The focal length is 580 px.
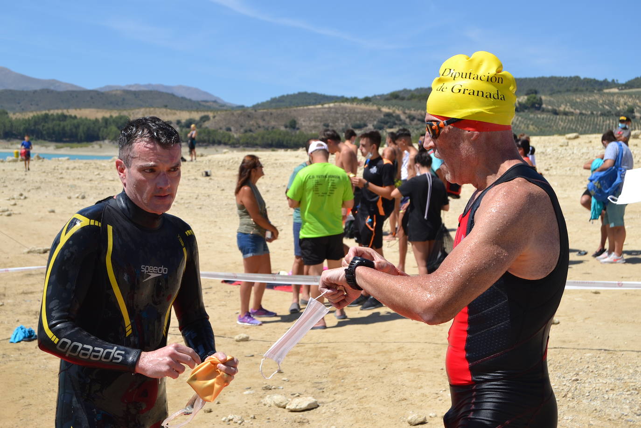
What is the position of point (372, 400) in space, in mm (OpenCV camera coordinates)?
(441, 1563, 4875)

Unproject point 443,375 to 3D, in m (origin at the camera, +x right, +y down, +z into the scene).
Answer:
(1.12, 1.46, 5.24)

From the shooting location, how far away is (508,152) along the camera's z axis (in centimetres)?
209

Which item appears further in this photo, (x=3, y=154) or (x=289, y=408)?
(x=3, y=154)

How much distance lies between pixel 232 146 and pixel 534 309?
6482 cm

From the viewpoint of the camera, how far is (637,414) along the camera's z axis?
173 inches

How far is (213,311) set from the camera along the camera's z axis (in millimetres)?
7879

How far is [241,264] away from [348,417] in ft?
20.4

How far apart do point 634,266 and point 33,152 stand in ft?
226

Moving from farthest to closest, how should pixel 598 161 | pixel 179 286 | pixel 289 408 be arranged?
pixel 598 161
pixel 289 408
pixel 179 286

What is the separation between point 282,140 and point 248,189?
59.0 m

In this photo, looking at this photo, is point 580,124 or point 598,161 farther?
point 580,124

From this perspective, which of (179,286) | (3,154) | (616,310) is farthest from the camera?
(3,154)

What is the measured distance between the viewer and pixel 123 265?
2.18 metres

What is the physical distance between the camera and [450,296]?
179 centimetres

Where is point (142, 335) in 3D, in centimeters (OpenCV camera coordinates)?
(-69, 47, 226)

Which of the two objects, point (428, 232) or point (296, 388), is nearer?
point (296, 388)

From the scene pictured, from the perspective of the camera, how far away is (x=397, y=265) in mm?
9578

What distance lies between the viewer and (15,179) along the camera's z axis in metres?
21.8

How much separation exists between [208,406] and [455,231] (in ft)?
30.3

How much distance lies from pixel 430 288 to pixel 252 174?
5.35m

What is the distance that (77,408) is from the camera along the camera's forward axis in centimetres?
212

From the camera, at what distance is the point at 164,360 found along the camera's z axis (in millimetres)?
1977
